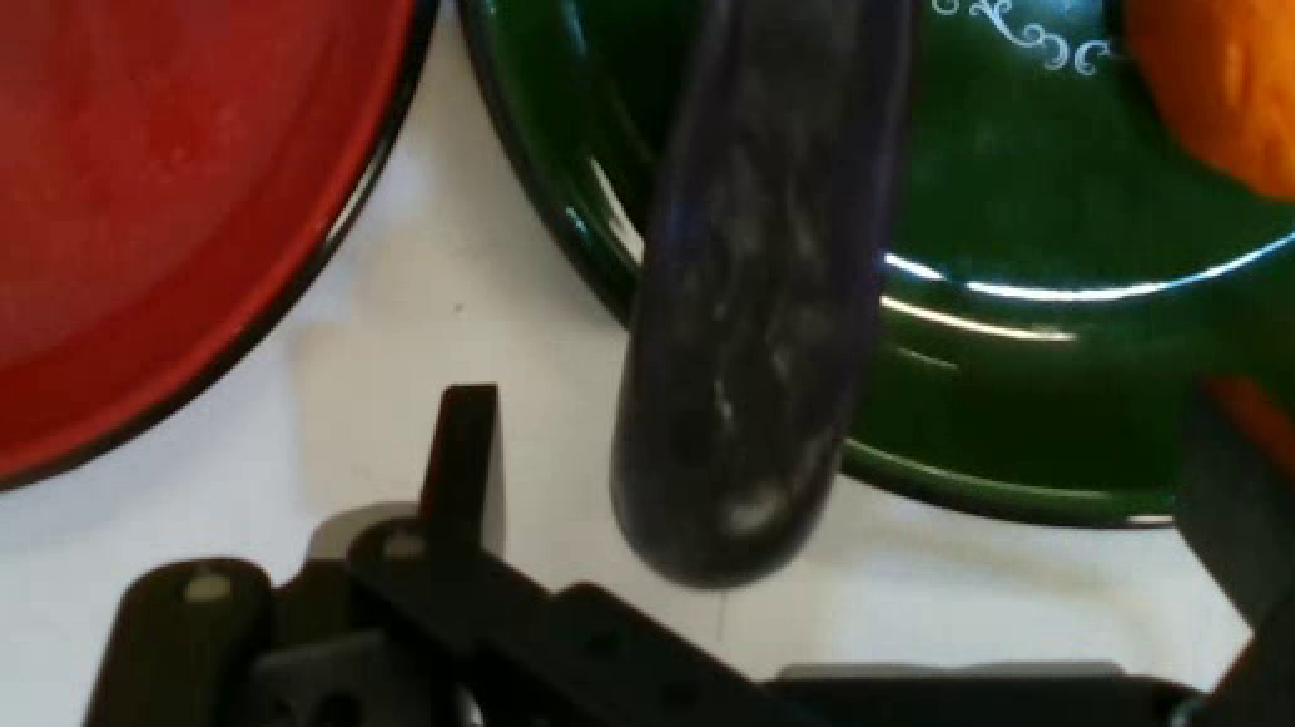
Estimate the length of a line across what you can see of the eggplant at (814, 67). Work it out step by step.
Physical span ≈ 3.5 cm
Endpoints: (692, 47), (907, 83)
Apparent span = √((907 - 692)² + (83 - 47)²) = 218 px
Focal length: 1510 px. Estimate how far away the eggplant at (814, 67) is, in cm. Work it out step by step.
Depth = focal length × physical span / apparent span = 1510 × 3.5 / 218 = 24.2 cm
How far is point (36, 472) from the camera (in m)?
0.30
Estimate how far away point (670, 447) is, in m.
0.24
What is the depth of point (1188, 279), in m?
0.29
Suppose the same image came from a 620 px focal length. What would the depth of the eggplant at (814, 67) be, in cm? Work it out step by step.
Depth = focal length × physical span / apparent span = 620 × 3.5 / 218 = 10.0 cm
